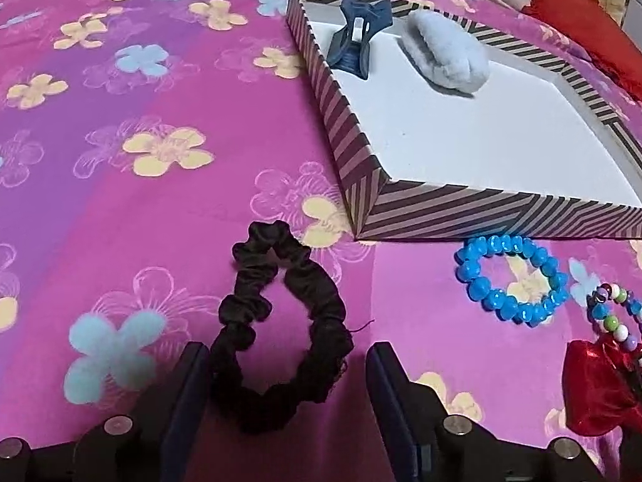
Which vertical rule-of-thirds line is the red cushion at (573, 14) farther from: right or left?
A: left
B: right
A: left
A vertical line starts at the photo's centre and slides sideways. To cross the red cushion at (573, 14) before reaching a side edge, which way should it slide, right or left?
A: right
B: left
A: right
